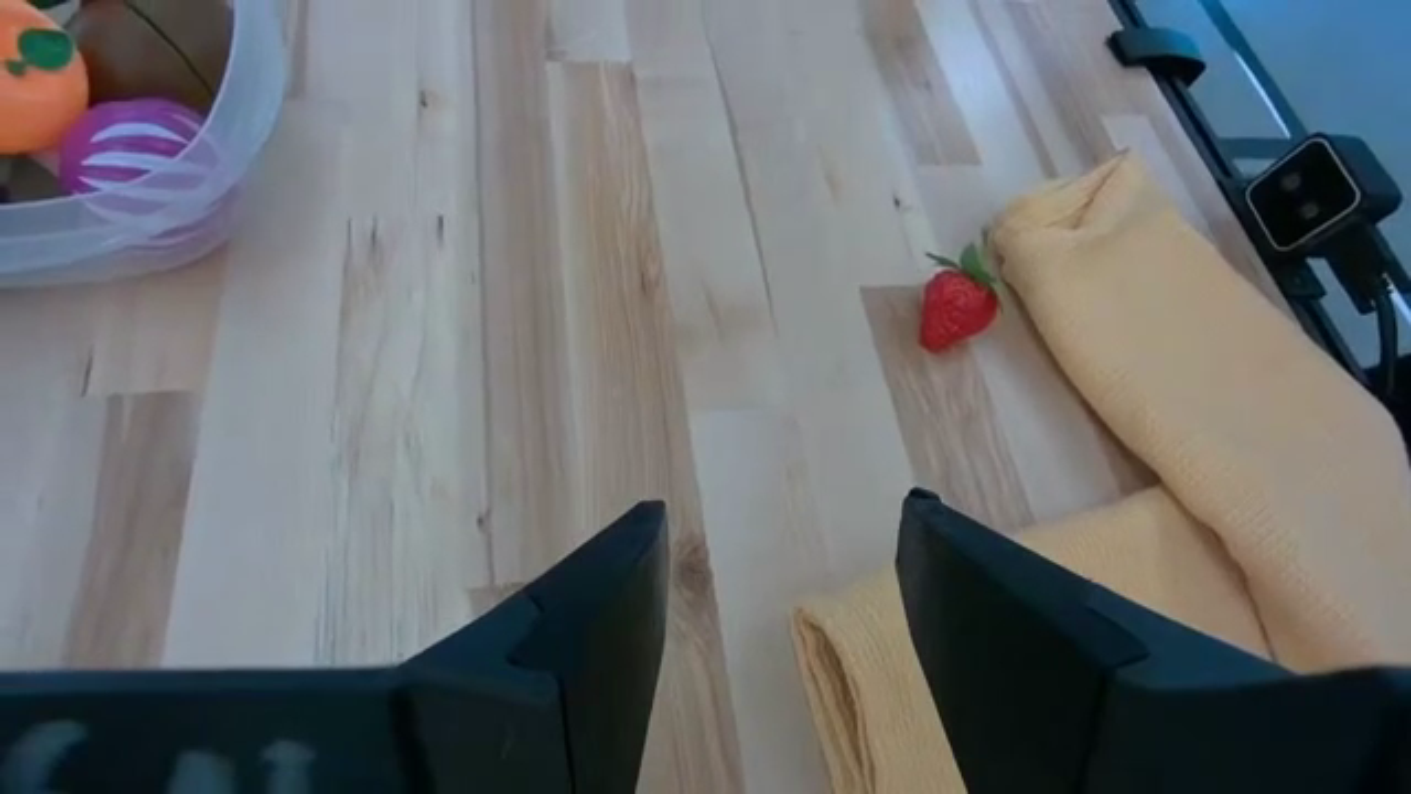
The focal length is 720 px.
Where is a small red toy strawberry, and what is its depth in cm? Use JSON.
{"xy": [962, 298], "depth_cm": 29.8}
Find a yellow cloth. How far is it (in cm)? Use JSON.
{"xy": [1266, 440], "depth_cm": 29.6}
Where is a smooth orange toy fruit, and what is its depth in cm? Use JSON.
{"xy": [40, 62], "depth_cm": 23.3}
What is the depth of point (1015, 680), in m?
0.071
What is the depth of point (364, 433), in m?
0.260
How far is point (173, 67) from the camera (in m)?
0.271
